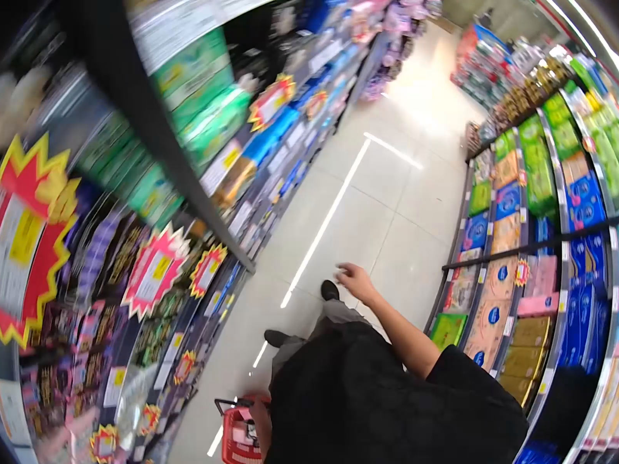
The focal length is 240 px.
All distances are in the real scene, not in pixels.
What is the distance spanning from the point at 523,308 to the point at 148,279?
1.360 meters

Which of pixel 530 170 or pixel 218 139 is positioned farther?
pixel 530 170

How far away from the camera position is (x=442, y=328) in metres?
1.214

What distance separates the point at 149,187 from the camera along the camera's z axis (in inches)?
8.87

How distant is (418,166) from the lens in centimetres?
175.2

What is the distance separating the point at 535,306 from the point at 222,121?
1299 mm

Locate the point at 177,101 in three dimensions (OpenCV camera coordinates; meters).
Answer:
(-0.149, -0.149, 0.210)

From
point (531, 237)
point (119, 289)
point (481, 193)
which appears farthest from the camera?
point (481, 193)

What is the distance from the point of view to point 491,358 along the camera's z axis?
0.770 m

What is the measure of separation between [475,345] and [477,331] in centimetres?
7.9

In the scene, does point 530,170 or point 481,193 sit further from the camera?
point 481,193

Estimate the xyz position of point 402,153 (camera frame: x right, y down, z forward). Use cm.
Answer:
(74.9, -65.5, 177.6)

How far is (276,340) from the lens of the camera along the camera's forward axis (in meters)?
1.256

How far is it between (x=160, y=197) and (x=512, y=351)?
1.307 m

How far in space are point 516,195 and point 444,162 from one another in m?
0.791

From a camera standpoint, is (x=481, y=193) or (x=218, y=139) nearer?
(x=218, y=139)

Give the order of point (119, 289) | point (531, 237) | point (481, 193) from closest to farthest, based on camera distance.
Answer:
point (119, 289) → point (531, 237) → point (481, 193)

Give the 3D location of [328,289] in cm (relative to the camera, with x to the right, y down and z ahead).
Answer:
(11.1, 33.2, 134.6)

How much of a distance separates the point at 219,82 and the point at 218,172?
0.476 ft

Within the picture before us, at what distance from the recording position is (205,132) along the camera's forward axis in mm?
256

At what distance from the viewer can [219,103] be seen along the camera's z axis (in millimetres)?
267

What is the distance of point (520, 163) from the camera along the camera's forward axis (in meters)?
1.088

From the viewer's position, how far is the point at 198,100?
239mm
